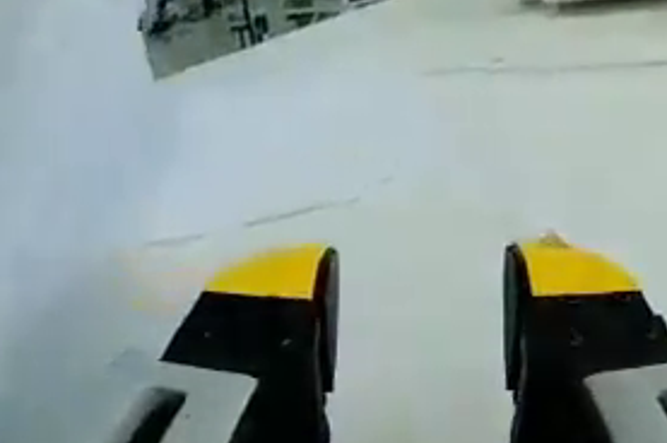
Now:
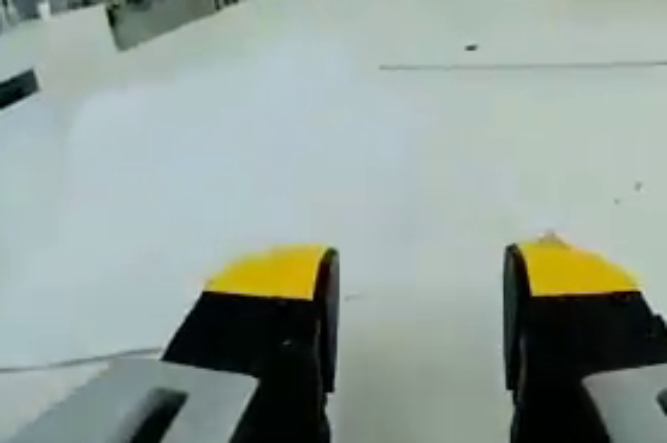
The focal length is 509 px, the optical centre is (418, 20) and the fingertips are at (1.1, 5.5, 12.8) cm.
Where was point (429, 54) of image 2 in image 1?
[447, 75]
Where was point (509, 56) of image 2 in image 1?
[525, 66]
